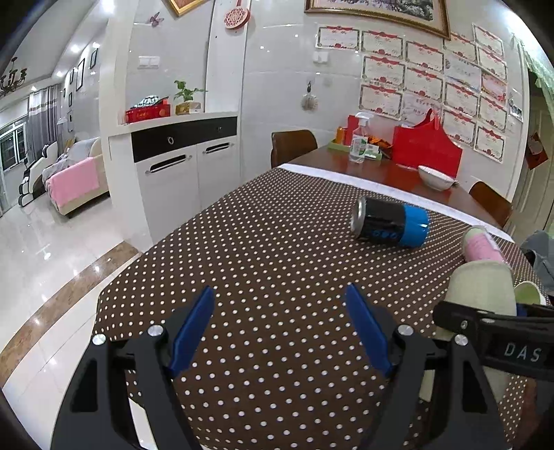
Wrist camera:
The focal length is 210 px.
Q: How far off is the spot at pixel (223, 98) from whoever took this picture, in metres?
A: Depth: 1.388 metres.
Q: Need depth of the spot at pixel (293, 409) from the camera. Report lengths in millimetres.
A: Looks like 115 millimetres.
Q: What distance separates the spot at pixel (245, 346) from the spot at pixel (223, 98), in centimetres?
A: That's roughly 172.3 centimetres.
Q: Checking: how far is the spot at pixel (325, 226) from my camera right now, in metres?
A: Somewhere near 0.338 metres.
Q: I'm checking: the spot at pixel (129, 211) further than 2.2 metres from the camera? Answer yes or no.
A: no
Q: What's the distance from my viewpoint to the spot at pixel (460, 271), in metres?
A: Approximately 0.120 metres.
